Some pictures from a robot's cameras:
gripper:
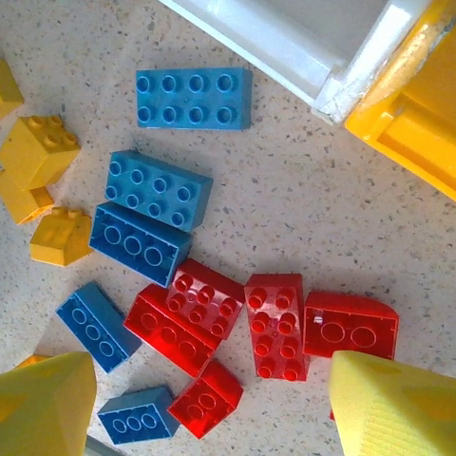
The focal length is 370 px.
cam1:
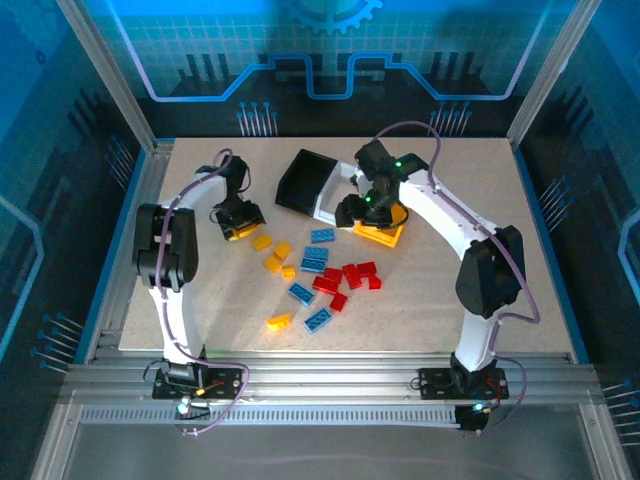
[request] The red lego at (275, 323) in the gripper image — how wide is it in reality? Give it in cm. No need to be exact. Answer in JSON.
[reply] {"estimate_cm": 3}
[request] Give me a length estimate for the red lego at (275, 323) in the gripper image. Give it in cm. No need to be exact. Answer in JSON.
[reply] {"estimate_cm": 7}
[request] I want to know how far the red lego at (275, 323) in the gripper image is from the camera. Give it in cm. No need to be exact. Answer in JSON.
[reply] {"estimate_cm": 22}
